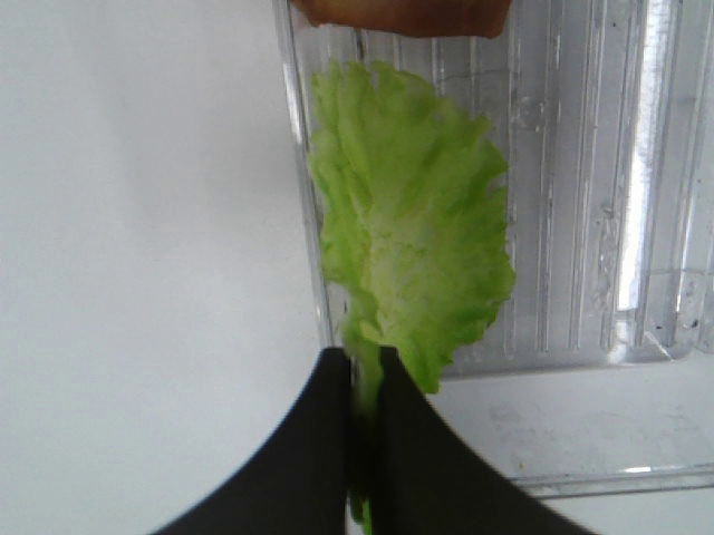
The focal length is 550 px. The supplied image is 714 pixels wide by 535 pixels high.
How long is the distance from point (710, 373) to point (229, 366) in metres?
0.174

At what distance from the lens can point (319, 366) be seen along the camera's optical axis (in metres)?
0.107

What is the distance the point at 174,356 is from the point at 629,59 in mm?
175

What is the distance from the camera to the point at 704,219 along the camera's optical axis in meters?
0.180

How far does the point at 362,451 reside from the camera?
0.102m

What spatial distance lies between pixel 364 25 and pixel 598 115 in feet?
0.250

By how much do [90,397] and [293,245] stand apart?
9.6cm

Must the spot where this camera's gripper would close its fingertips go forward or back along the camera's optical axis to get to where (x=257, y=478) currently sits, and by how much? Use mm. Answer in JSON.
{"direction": "back", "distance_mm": 49}

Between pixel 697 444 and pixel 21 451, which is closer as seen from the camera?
pixel 697 444

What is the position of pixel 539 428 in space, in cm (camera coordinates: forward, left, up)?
(18.0, -6.0, -6.0)

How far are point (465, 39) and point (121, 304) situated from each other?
0.140 meters

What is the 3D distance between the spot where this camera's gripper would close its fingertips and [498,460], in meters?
0.073

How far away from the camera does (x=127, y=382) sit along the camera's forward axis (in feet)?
0.654

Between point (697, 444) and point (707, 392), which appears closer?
point (697, 444)

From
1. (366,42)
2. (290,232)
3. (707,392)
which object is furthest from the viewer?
(707,392)

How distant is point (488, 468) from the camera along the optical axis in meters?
0.074

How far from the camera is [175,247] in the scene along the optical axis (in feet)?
0.594

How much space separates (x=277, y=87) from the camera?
0.163 metres

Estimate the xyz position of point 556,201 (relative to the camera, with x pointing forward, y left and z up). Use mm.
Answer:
(177, -64, 13)

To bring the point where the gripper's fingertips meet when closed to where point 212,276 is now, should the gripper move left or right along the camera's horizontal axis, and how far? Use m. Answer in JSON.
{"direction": "left", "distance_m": 0.048}

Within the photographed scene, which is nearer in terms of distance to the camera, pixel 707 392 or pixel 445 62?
pixel 445 62

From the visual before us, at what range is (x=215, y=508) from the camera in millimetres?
64

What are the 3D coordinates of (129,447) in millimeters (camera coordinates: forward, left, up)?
(210, 85, -77)

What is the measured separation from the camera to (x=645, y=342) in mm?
196

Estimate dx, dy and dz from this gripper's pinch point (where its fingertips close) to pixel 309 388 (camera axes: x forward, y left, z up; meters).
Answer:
(-0.023, 0.008, 0.006)

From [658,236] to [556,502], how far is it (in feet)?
0.378

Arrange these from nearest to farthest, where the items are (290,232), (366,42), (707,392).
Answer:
(366,42)
(290,232)
(707,392)
